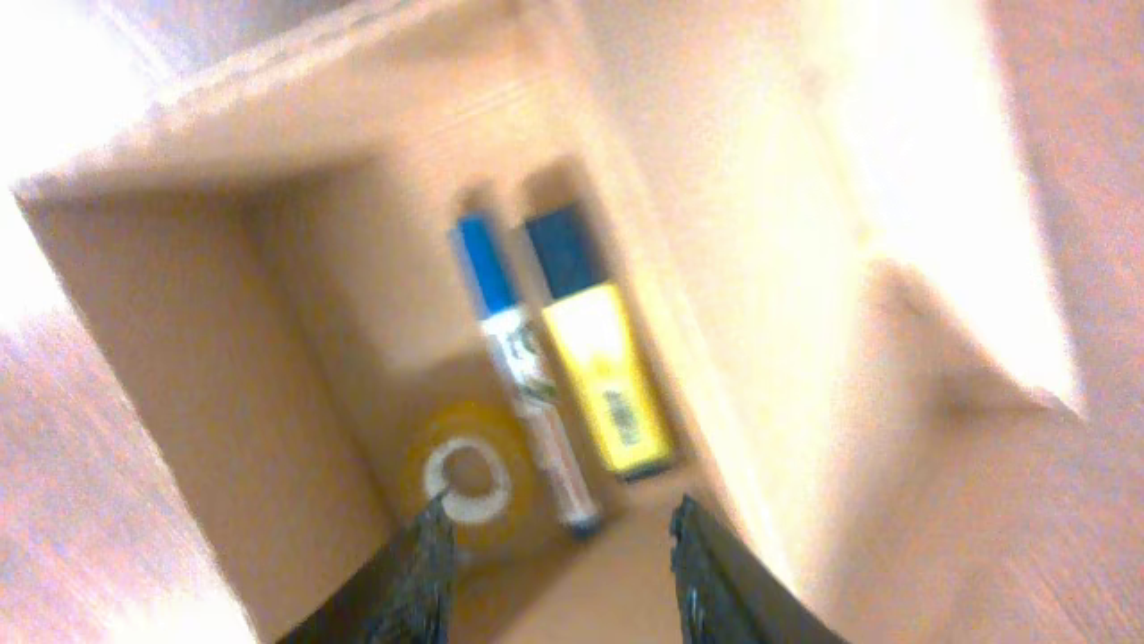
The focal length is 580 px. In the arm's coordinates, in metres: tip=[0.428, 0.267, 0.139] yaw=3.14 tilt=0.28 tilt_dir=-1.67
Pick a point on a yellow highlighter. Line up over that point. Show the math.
Yellow highlighter: at (585, 315)
Spot straight below the gripper: (558, 351)
Offset right in the picture ≈ 0.010 m
Offset up in the picture ≈ 0.017 m
Picture right, in the arm's axes = (cos(yaw), sin(yaw)) = (cos(3.14), sin(3.14)) = (-1.000, 0.002)
Picture up, in the arm's axes = (-sin(yaw), cos(yaw)) = (-0.002, -1.000)
Move = offset right × picture right + offset up × picture up = 0.010 × (-1.000, 0.002) + 0.017 × (-0.002, -1.000) = (-0.010, -0.017) m
Target = tip + move = (0.428, 0.267) + (-0.010, -0.017) = (0.418, 0.250) m
Length of the move = √((-0.010)² + (-0.017)²) = 0.01972 m
Lined up before moving (within 0.02 m)? 0.01972 < 0.02, so yes
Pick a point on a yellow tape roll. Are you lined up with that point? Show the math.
Yellow tape roll: at (474, 435)
Spot straight below the gripper: (558, 351)
Offset right in the picture ≈ -0.034 m
Offset up in the picture ≈ -0.032 m
Picture right, in the arm's axes = (cos(yaw), sin(yaw)) = (cos(3.14), sin(3.14)) = (-1.000, 0.002)
Picture up, in the arm's axes = (-sin(yaw), cos(yaw)) = (-0.002, -1.000)
Move = offset right × picture right + offset up × picture up = -0.034 × (-1.000, 0.002) + (-0.032) × (-0.002, -1.000) = (0.034, 0.032) m
Target = tip + move = (0.428, 0.267) + (0.034, 0.032) = (0.462, 0.299) m
Length of the move = √(0.034² + 0.032²) = 0.047 m
Lined up (within 0.02 m)? 0.047 ≥ 0.02, so no
